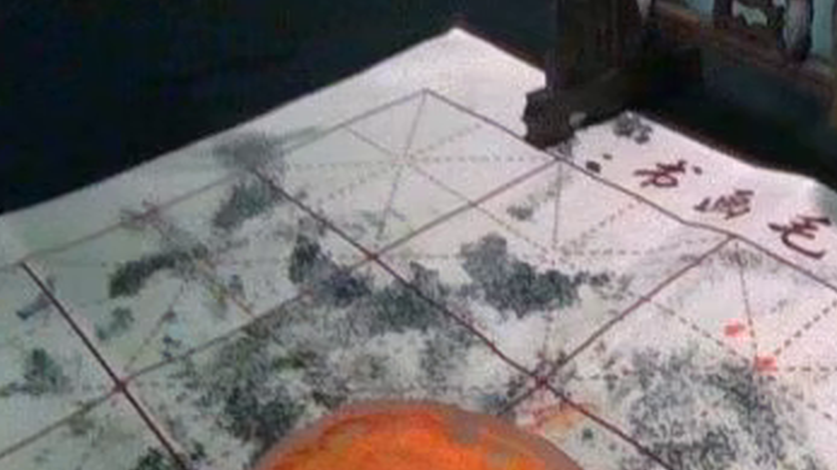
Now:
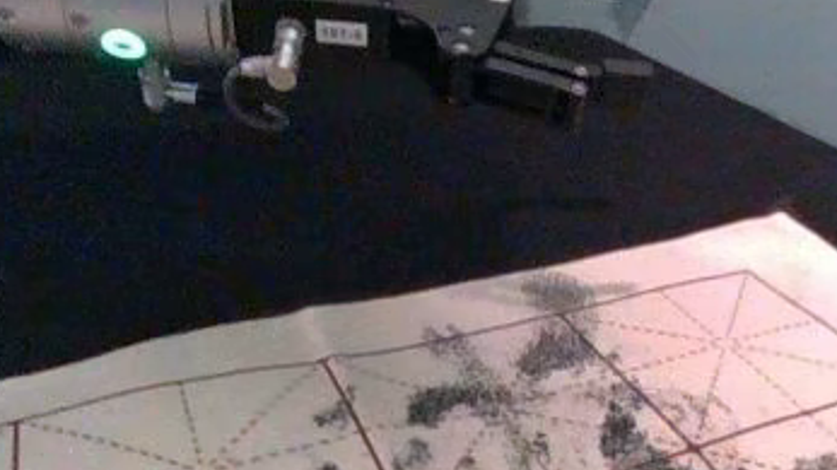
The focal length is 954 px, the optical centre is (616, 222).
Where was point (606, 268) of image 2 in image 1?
[293, 116]
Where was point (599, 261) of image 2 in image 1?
[286, 111]
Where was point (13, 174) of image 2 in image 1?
out of view
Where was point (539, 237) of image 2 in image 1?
[225, 100]
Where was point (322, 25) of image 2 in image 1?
out of view
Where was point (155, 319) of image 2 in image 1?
out of view
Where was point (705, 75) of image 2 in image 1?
out of view
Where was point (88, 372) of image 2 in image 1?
out of view
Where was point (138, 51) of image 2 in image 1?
out of view
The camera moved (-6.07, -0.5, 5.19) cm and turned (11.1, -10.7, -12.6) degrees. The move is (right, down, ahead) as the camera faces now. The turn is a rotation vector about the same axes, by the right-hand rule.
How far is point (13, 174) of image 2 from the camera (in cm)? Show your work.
Match in image 1: out of view, so can't triangulate
Estimated depth ≈ 48.8 cm
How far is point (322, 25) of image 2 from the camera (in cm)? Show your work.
Match in image 1: out of view, so can't triangulate
Estimated depth ≈ 33.4 cm
